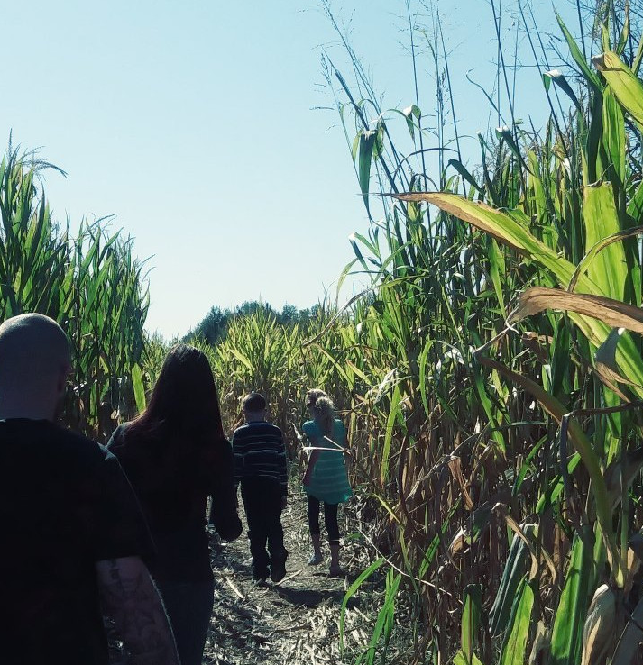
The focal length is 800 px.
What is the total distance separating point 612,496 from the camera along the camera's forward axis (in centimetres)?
136

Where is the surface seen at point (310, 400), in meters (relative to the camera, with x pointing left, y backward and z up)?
(0.09, -6.94, -0.59)

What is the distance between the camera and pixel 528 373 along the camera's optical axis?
218 cm

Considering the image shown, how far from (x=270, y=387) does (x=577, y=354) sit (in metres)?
11.9

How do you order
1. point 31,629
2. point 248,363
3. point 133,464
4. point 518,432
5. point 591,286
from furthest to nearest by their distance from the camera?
point 248,363 > point 133,464 > point 518,432 > point 31,629 > point 591,286

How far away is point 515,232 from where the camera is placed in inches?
54.3

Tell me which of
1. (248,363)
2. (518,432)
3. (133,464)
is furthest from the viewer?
(248,363)

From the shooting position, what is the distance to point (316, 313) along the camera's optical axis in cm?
1460

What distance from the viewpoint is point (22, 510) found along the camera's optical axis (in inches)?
68.8

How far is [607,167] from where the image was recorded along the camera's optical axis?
1.43 m

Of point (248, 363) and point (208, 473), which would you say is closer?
point (208, 473)

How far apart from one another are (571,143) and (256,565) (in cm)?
526

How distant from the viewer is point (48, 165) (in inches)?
161

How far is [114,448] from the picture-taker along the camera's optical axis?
3195 mm

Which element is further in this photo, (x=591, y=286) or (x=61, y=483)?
(x=61, y=483)

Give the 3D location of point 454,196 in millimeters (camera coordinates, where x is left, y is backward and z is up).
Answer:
(-223, -1352, 229)

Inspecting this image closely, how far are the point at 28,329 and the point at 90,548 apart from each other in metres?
0.52

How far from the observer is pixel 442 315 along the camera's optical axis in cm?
274

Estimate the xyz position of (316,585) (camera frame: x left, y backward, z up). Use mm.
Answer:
(35, -6343, -1999)

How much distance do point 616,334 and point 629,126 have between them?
1.05 metres

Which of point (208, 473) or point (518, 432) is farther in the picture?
point (208, 473)

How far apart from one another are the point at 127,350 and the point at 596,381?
3.79 m

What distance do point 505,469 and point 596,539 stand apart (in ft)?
2.44
